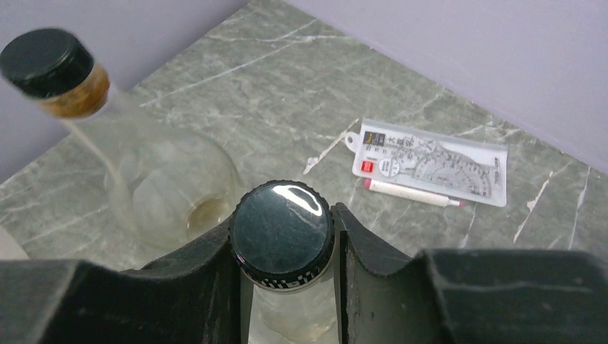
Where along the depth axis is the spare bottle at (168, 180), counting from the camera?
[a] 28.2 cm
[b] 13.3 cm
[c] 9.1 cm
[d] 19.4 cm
[d] 19.4 cm
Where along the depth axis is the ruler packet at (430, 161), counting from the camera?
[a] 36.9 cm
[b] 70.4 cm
[a] 36.9 cm
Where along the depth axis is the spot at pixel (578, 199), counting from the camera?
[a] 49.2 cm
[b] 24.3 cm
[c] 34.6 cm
[c] 34.6 cm
